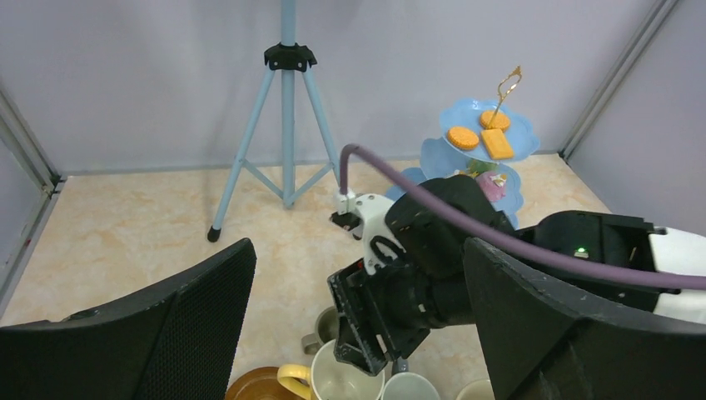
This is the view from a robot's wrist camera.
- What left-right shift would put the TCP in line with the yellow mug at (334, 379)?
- Maybe 1.2 in to the left.
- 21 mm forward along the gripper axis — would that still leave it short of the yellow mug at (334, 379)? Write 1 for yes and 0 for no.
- 1
